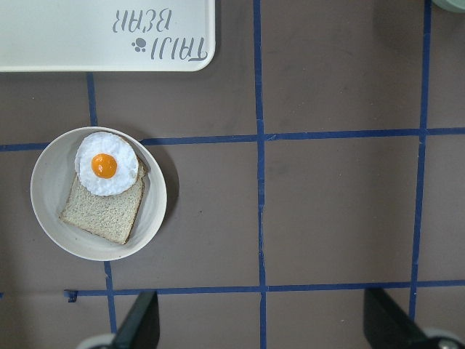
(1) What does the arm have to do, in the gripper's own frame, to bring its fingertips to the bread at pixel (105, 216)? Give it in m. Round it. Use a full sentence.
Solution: Measured from the fingertips in the tool frame, the bread at pixel (105, 216) lies 0.20 m to the left, 0.04 m down and 0.34 m forward.
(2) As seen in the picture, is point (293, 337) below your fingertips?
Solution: Yes.
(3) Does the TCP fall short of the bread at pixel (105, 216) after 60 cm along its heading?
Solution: no
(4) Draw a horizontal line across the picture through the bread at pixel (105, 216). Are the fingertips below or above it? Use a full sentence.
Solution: In the picture, the fingertips are below the bread at pixel (105, 216).
